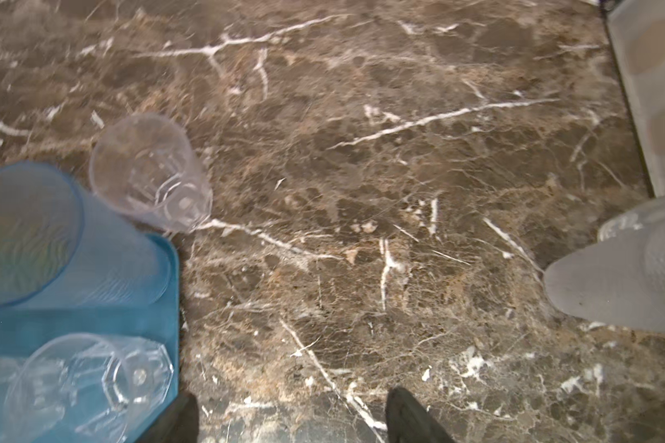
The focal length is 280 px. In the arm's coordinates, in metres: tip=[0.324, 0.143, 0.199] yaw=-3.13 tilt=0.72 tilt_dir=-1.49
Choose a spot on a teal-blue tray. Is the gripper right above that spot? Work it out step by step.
Teal-blue tray: pixel (10, 333)
Where the gripper would land: (302, 350)
Offset right in the picture ≈ -0.297 m
Offset up in the picture ≈ 0.016 m
Picture right, in the arm's axes = (cos(yaw), sin(yaw)) = (cos(-3.13), sin(-3.13)) = (-1.000, -0.012)
Picture up, in the arm's axes = (-sin(yaw), cos(yaw)) = (0.012, -1.000)
Move = offset right · picture right + offset up · picture up = -0.297 · (-1.000, -0.012) + 0.016 · (0.012, -1.000) = (0.297, -0.012) m
Goal = tip + move = (0.324, 0.143) + (0.297, -0.012) = (0.621, 0.131) m
Length of the move = √(0.297² + (-0.012)²) = 0.297 m
Lined up (within 0.02 m)? 0.297 ≥ 0.02, so no
